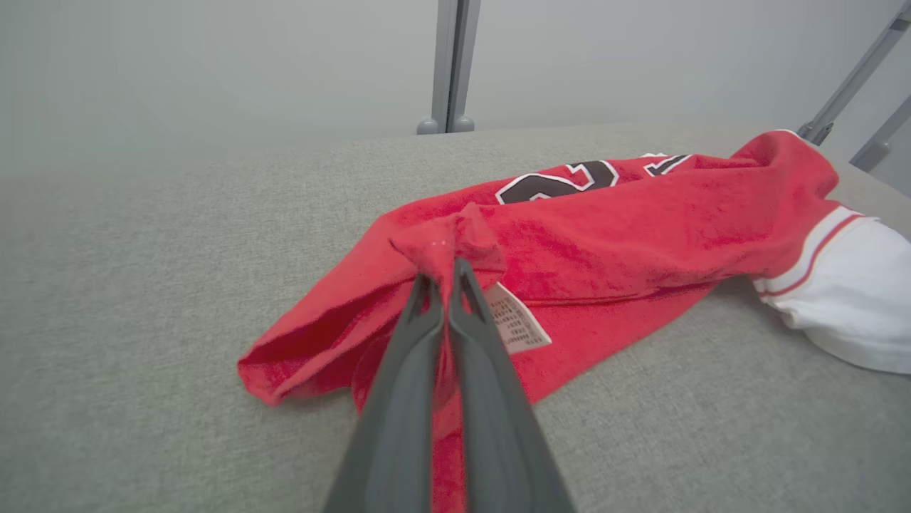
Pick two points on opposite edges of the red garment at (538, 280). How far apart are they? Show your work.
Physical size ≈ 12.2 cm
Endpoints: (516, 178), (562, 384)
Apparent size = √((562 − 516)² + (384 − 178)²) = 211 px
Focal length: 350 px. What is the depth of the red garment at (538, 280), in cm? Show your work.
Distance = focal length × physical size ÷ apparent size = 350 × 12.2 ÷ 211 = 20.2 cm
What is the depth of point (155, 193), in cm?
24.3
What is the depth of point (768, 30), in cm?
66.9
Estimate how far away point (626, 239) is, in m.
0.191
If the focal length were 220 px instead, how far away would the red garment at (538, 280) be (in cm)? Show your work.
Distance = focal length × physical size ÷ apparent size = 220 × 12.2 ÷ 211 = 12.7 cm
